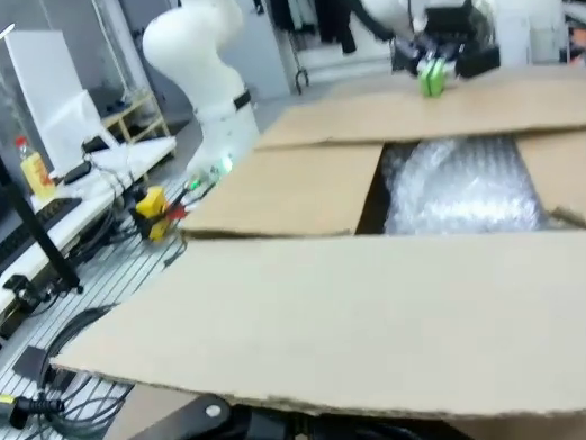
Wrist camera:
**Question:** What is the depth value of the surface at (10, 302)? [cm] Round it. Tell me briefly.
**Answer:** Close to 64 centimetres.

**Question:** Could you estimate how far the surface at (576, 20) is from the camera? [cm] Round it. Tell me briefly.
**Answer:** Approximately 240 centimetres.

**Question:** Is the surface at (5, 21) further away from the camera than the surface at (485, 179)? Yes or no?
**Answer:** Yes

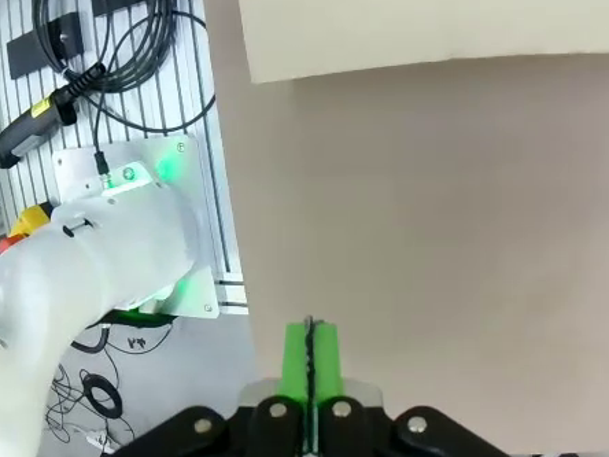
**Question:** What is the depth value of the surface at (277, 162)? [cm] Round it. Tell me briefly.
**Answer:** Close to 39 centimetres.

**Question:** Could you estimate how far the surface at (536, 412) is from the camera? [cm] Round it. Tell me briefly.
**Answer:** Approximately 38 centimetres.

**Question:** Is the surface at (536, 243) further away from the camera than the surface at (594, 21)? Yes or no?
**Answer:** Yes

